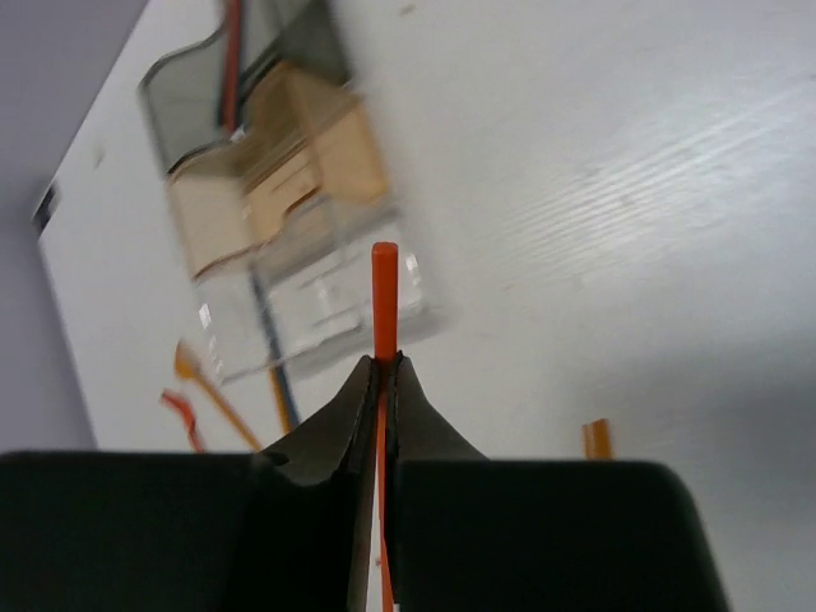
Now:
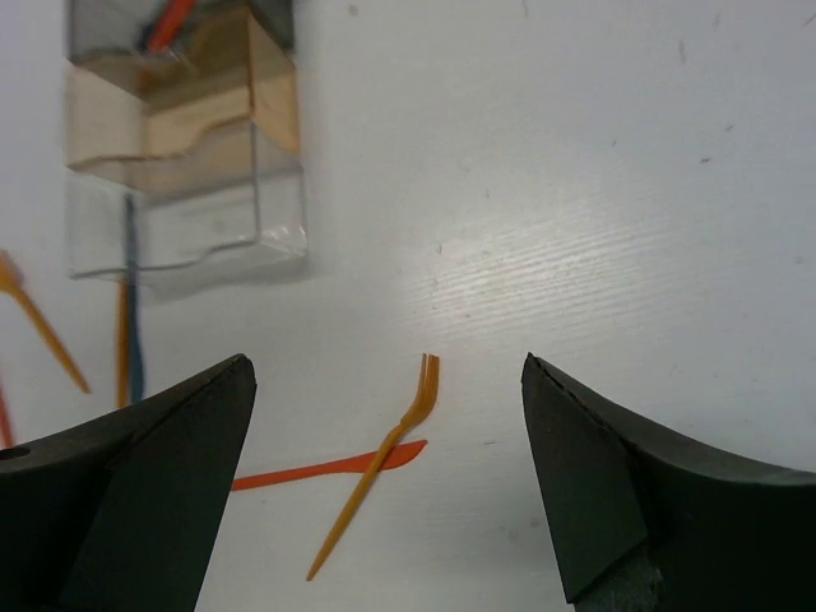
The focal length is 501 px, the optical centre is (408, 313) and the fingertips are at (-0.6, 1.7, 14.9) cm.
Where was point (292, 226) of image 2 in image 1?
[406, 277]
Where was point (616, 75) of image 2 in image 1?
out of view
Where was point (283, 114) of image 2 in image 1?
[358, 159]
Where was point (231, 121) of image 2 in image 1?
[303, 198]
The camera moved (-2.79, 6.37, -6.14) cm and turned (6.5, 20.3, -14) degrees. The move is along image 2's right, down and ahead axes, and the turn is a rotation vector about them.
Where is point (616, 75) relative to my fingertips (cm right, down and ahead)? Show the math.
Match in image 1: out of view, so can't triangulate
Depth by eye ≈ 30.6 cm
Right of the camera ≈ 12.9 cm
Down from the camera ≈ -14.7 cm
From the fingertips = (right, down, depth) − fingertips = (12.9, -14.7, 30.6) − (-0.6, 1.7, 14.9) = (13.5, -16.4, 15.7) cm
If I closed now, would that point be between the fingertips? no
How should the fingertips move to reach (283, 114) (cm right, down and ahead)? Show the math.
Match in image 1: (358, 159)
Lens distortion: small
Corrected for the turn = (358, 159) rotated by (-6.5, -20.3, 14) degrees = (206, 178)
Parallax in x = 206 − 283 = -77 px
Pixels from centre = 206 − 408 = -202 px
Depth = (focal length × move right − pixels from centre × move ahead) ÷ parallax = (501 × (-2.79) − (-202) × (-6.14)) ÷ (-77) = (-1397.79 − 1240.28) ÷ (-77) = -2638.07 ÷ (-77) = 34.3 cm
Right of the camera ≈ -8.6 cm
Down from the camera ≈ -13.8 cm
From the fingertips = (right, down, depth) − fingertips = (-8.6, -13.8, 34.3) − (-0.6, 1.7, 14.9) = (-8.0, -15.5, 19.4) cm
If I closed now, would that point be between the fingertips? no
